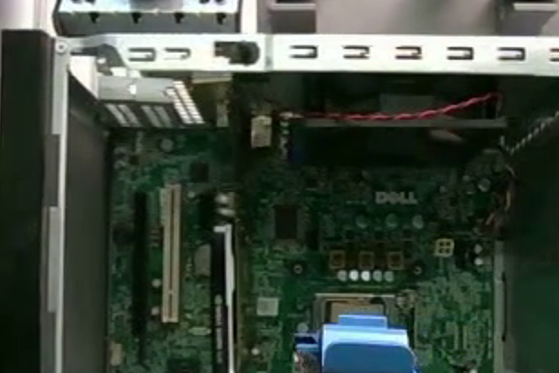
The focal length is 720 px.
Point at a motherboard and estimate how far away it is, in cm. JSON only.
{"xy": [259, 232], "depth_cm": 45.4}
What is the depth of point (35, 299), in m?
0.297
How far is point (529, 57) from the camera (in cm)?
30.1
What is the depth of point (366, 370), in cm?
12.9
